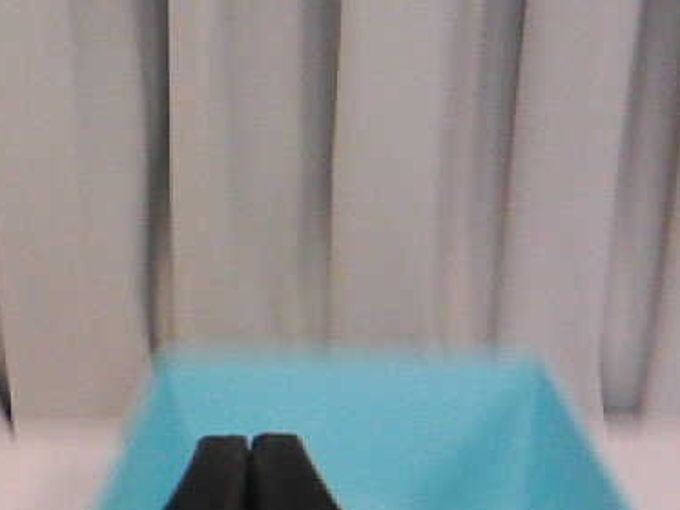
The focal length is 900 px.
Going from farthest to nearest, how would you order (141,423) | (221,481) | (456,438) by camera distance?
(456,438) → (141,423) → (221,481)

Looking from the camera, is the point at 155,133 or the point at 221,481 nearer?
the point at 221,481

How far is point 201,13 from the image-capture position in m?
0.579

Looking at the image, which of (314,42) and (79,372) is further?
(79,372)

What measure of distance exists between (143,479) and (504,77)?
363 millimetres

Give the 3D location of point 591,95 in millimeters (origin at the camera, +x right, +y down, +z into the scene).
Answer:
(163, -104, 616)

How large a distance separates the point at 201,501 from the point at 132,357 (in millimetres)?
602

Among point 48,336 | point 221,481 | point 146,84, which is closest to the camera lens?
point 221,481

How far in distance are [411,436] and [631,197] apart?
24.1cm

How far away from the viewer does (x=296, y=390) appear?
56.4cm

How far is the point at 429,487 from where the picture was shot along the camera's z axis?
57.9cm

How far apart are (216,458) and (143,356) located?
589 millimetres

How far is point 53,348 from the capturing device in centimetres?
66.2

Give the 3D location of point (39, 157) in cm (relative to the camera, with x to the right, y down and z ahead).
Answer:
(-20.8, -6.8, 60.6)

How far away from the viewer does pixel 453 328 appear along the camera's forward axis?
0.693 metres

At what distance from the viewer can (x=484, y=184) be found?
658mm

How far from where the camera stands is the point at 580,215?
644 mm

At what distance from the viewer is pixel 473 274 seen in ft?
2.234

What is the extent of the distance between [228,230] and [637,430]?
342mm

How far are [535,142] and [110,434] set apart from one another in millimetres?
379

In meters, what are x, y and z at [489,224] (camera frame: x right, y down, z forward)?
(0.108, -0.022, 0.669)

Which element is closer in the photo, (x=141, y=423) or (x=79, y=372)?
(x=141, y=423)

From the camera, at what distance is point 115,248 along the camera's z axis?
638 millimetres
